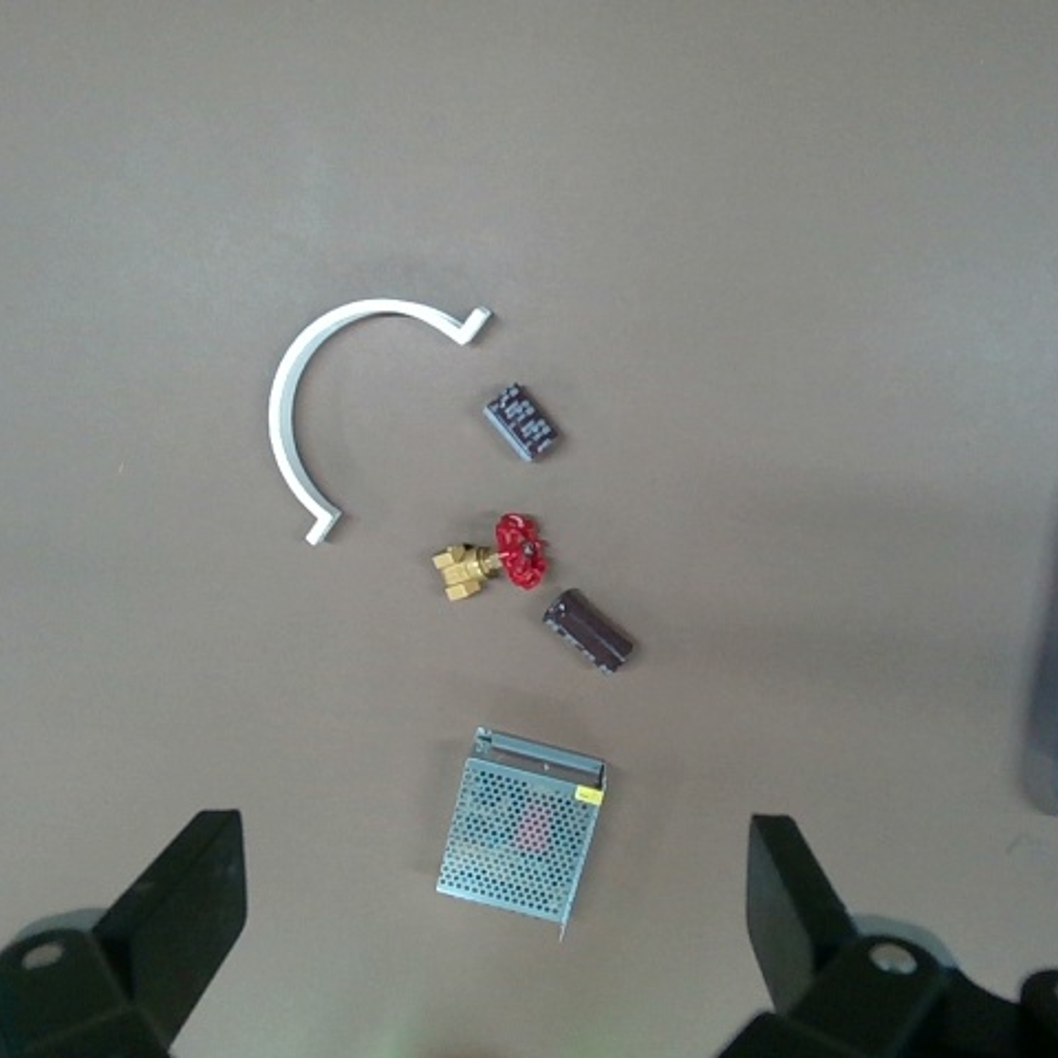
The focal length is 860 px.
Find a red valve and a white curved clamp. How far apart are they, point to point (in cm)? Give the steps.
Red valve: at (521, 545), depth ≈ 56.6 cm
White curved clamp: at (382, 307), depth ≈ 56.3 cm
Gap in the image plane ≈ 18.2 cm
Depth gap = 56.6 - 56.3 = 0.3 cm
Distance = √(gap in the image plane² + depth gap²) = √(18.2² + 0.3²) = 18.2 cm
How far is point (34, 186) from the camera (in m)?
0.584
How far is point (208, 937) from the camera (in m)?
0.136
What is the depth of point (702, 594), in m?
0.604
